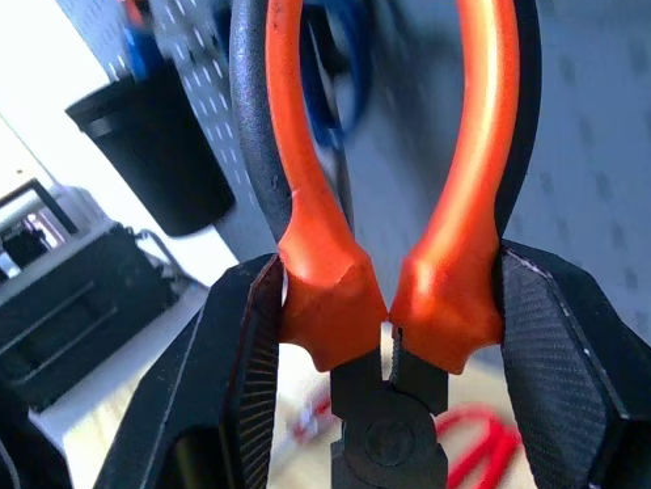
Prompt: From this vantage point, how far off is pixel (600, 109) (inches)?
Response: Pixel (600, 109) is at a depth of 6.8 inches.

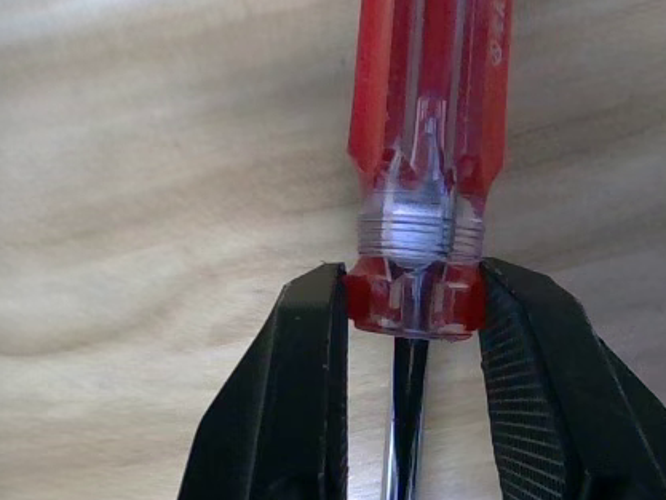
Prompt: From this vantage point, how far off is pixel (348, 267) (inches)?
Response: Pixel (348, 267) is at a depth of 4.7 inches.

